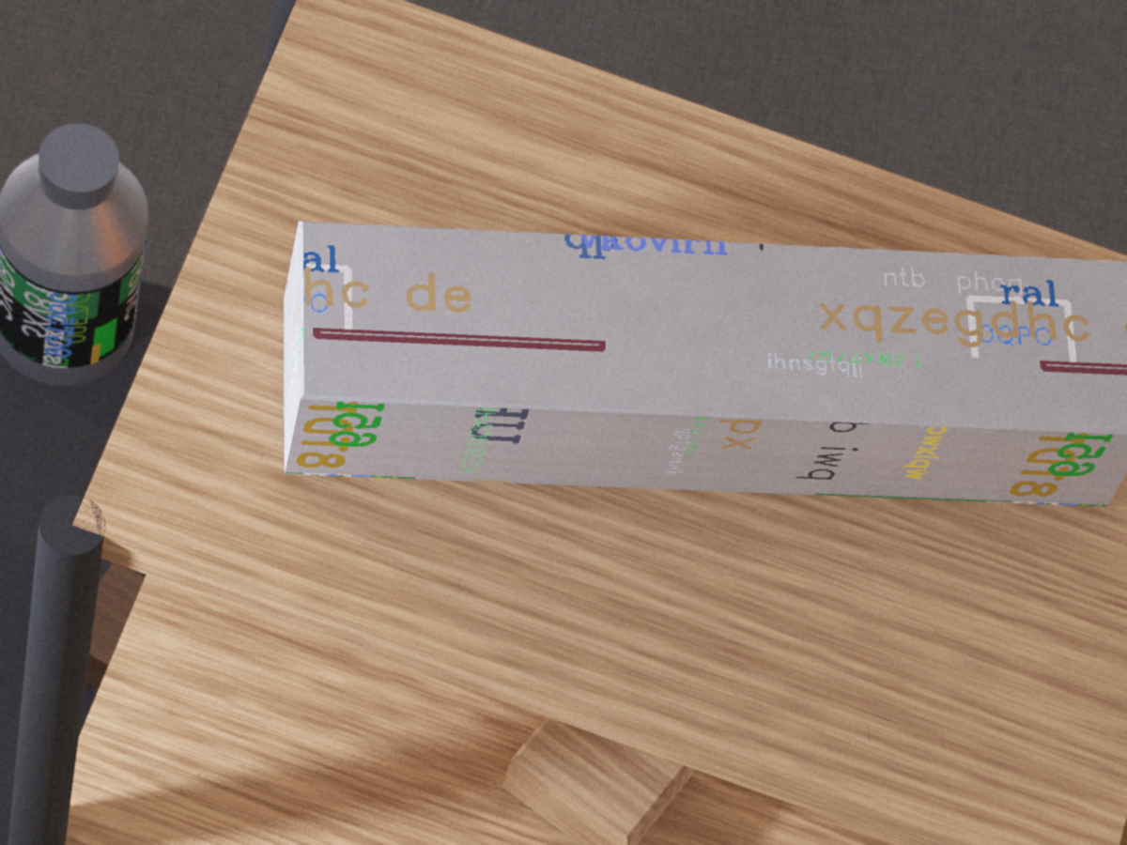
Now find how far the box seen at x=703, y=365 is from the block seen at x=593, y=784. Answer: 0.21 m.
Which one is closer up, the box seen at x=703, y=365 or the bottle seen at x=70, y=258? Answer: The box.
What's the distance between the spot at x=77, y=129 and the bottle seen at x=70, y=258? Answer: 0.05 m.
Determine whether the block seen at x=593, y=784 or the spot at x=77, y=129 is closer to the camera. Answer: The block seen at x=593, y=784.
